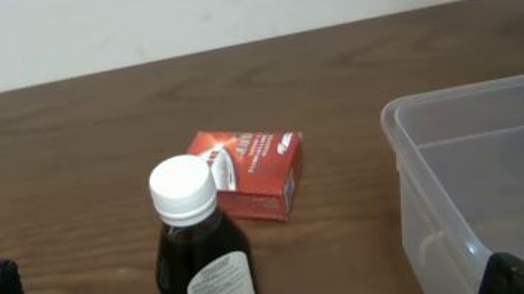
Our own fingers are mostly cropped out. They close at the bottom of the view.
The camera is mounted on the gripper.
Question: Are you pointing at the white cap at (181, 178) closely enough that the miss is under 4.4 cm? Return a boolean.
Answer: false

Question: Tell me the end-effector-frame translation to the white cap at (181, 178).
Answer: left: 2.6 cm, then down: 5.3 cm, then forward: 11.4 cm

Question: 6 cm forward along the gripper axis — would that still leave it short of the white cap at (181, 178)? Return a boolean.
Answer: true

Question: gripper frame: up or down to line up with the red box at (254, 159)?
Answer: down

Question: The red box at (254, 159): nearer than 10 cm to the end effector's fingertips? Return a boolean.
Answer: false

